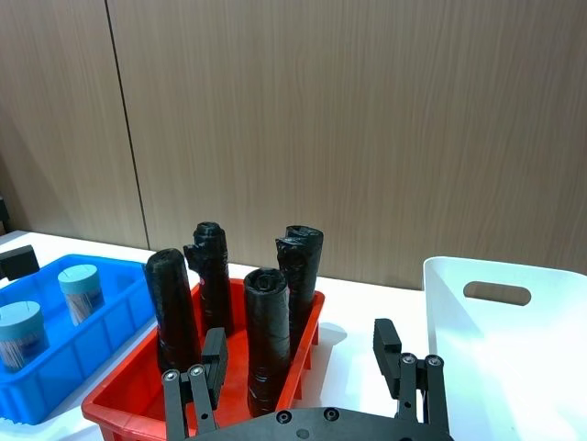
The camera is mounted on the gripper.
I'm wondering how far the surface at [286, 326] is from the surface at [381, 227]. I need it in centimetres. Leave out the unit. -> 30.9
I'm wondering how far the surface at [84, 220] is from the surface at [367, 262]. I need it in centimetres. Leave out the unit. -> 61.9
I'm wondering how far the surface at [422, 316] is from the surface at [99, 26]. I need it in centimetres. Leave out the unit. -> 72.3
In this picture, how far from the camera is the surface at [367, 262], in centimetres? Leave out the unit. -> 62.6
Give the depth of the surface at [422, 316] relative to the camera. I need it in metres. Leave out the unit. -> 0.546
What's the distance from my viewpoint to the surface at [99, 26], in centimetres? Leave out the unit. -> 62.2
